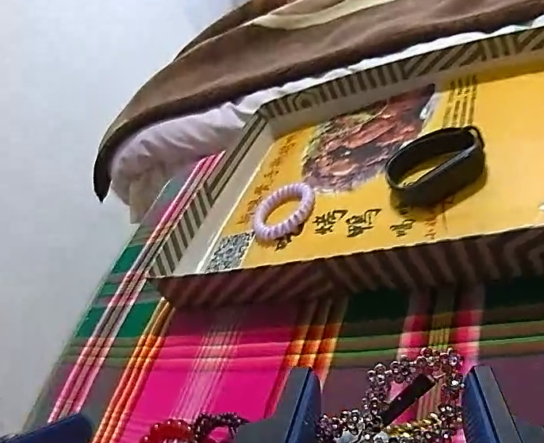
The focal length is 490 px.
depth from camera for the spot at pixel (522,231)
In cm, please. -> 18.7
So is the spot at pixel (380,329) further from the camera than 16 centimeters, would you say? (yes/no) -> Yes.
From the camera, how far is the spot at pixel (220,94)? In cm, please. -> 79.9
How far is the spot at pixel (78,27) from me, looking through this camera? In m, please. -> 1.574
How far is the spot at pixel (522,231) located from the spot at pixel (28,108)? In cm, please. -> 155.9
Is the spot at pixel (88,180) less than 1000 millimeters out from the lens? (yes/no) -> No.
